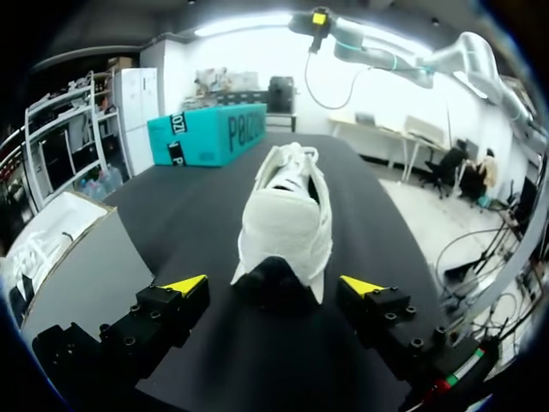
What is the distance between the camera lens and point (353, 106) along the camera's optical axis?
247.7 centimetres

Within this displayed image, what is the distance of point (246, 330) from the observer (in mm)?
137

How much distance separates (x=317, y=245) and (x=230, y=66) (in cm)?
359.4

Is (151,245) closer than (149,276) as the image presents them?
No

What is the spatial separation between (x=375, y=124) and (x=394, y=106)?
0.673 m

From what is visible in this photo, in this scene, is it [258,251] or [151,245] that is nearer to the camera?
[258,251]

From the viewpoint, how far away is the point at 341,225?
268 millimetres

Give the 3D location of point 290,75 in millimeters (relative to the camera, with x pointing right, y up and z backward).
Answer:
(247, 2250, -2373)

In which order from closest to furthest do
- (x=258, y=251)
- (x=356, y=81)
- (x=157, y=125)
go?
(x=258, y=251) → (x=157, y=125) → (x=356, y=81)

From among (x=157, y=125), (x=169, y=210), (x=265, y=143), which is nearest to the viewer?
(x=169, y=210)

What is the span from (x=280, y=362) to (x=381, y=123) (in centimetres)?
346.9

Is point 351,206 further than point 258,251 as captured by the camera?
Yes

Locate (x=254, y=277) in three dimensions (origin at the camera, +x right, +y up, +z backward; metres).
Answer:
(-0.015, -0.046, -0.120)

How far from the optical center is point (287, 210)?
0.342 ft

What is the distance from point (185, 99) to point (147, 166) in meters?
1.559

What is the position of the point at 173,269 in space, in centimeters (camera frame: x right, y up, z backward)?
(-12.3, -7.0, -18.6)

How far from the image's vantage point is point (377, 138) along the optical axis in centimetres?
268.9

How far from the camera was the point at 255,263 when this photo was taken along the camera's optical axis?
0.120 m

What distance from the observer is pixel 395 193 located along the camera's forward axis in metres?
2.045

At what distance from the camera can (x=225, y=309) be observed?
153 mm

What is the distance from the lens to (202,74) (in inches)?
100.86

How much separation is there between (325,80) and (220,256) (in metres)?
3.174

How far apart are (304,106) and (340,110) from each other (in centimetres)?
62.7
